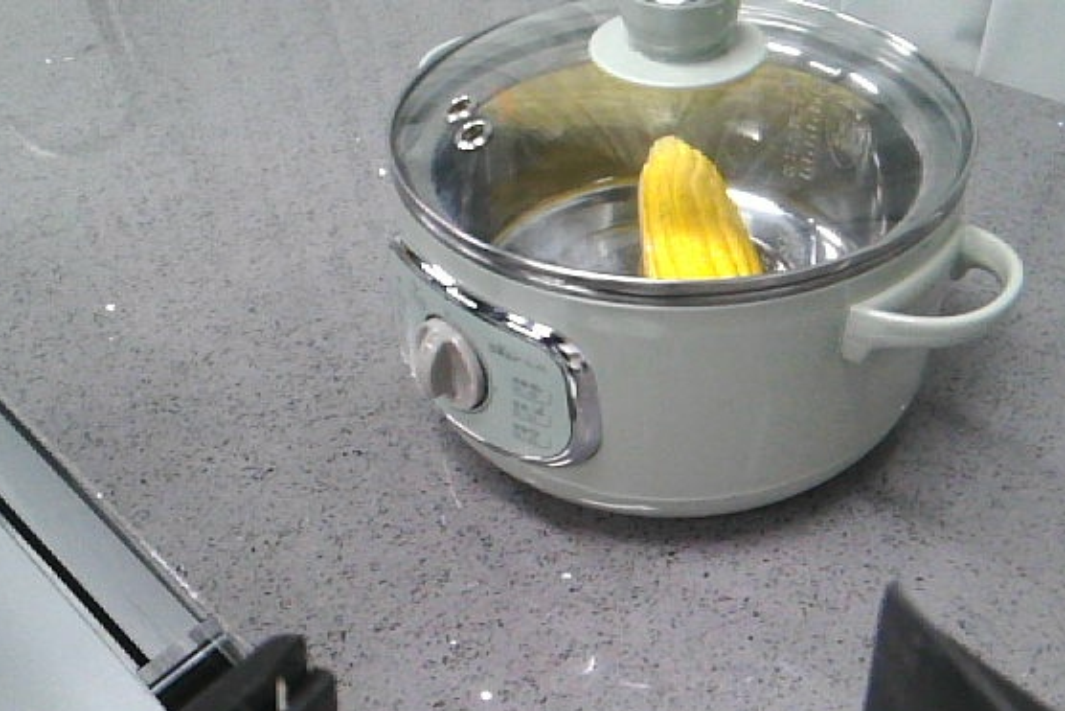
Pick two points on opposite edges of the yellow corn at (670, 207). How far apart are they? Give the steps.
Physical size ≈ 4.4 cm
Edges: (638, 210), (732, 204)
Size in pixels = √((732 − 638)² + (210 − 204)²) = 94 px
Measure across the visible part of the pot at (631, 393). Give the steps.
Physical size ≈ 23.2 cm
Edges: (399, 257), (1018, 257)
Size in pixels = 1018 − 399 = 619 px
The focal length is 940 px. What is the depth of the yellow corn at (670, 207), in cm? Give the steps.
Distance from the camera = focal length × physical size / size in pixels = 940 × 4.4 / 94 = 44.0 cm
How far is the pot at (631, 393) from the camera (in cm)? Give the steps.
Distance from the camera = focal length × physical size / size in pixels = 940 × 23.2 / 619 = 35.2 cm
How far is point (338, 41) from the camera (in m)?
0.78
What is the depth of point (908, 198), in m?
0.38
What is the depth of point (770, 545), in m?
0.41
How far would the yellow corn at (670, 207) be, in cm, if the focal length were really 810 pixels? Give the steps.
Distance from the camera = focal length × physical size / size in pixels = 810 × 4.4 / 94 = 37.9 cm
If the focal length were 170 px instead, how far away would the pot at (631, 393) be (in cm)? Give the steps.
Distance from the camera = focal length × physical size / size in pixels = 170 × 23.2 / 619 = 6.4 cm
